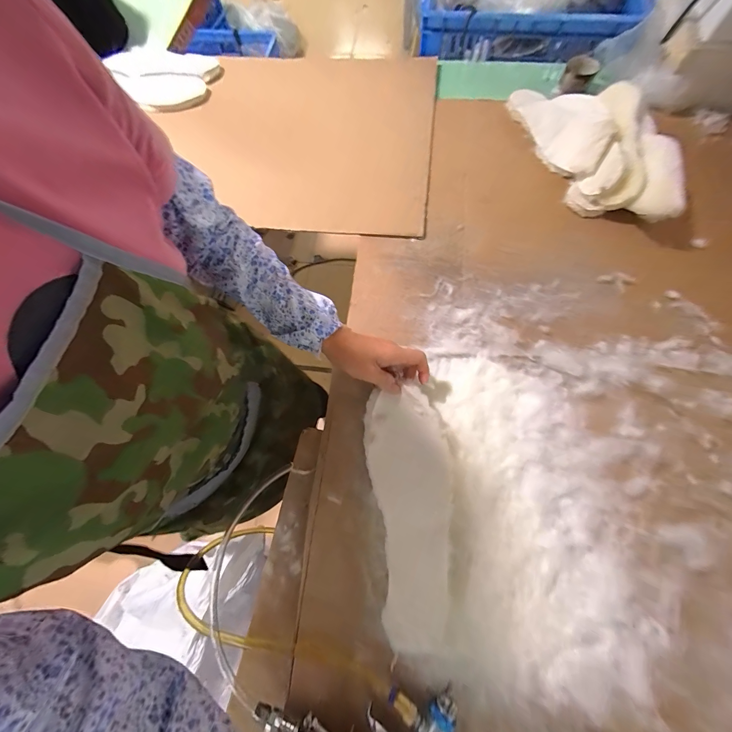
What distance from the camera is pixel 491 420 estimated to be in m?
0.411

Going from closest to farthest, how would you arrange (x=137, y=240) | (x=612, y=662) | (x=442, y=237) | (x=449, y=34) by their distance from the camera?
(x=137, y=240) → (x=612, y=662) → (x=442, y=237) → (x=449, y=34)

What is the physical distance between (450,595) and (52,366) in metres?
0.404

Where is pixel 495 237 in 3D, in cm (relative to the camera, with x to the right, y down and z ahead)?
(23.0, -22.8, 54.7)

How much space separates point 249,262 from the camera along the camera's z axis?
34.3 centimetres

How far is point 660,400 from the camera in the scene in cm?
37.5

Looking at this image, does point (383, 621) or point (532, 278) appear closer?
point (383, 621)

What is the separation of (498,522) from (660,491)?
7.12 inches

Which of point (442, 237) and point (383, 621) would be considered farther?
point (442, 237)

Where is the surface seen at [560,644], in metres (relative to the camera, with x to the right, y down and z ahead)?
(0.211, 0.302, 0.334)

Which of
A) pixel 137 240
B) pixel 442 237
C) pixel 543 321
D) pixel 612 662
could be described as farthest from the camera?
pixel 442 237

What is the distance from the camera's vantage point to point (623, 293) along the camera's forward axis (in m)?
0.493

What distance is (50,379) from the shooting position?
0.157 m

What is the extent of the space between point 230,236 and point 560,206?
56.3cm

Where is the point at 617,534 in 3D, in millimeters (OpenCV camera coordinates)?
(283, 190, 347)

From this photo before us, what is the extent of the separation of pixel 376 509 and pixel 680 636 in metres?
0.327

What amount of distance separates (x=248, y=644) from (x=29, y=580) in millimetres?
292

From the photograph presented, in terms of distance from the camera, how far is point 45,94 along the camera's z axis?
14.8 cm

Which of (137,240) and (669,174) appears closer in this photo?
(137,240)

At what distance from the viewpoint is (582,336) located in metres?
0.472

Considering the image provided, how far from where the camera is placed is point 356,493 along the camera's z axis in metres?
0.395

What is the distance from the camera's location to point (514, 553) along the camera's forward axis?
1.180ft

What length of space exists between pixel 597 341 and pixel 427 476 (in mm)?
339
